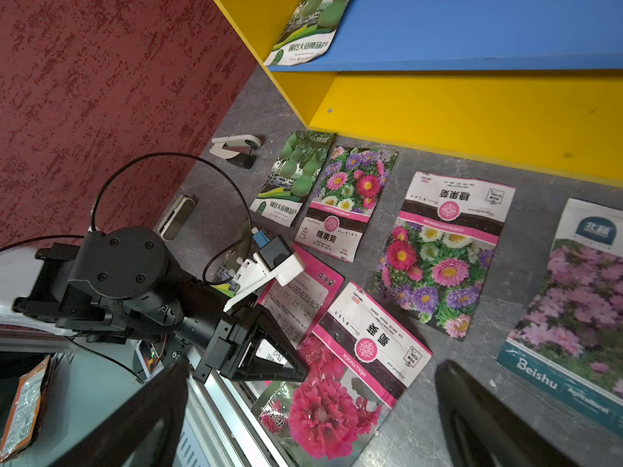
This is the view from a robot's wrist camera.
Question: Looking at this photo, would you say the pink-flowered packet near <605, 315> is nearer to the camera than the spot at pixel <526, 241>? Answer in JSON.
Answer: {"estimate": true}

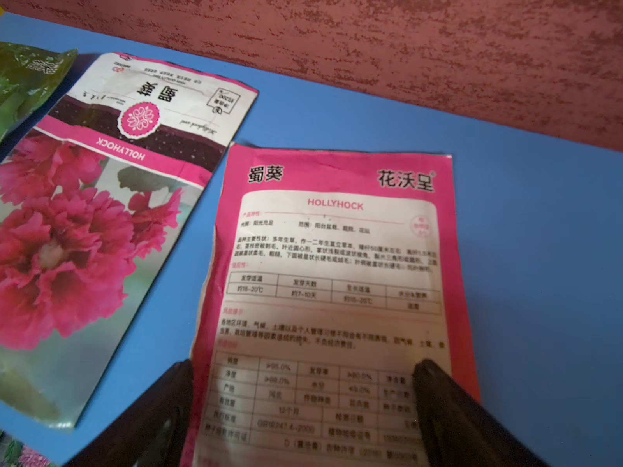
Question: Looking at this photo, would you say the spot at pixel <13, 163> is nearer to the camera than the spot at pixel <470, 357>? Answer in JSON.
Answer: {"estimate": false}

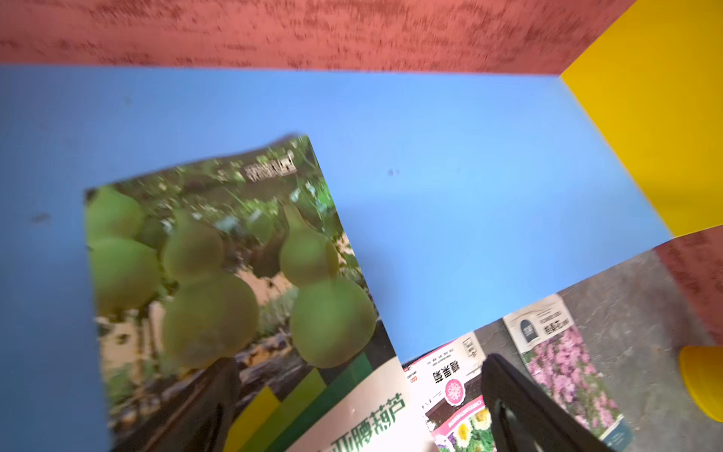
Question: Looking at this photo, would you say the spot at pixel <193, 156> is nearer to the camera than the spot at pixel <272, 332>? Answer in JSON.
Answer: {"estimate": false}

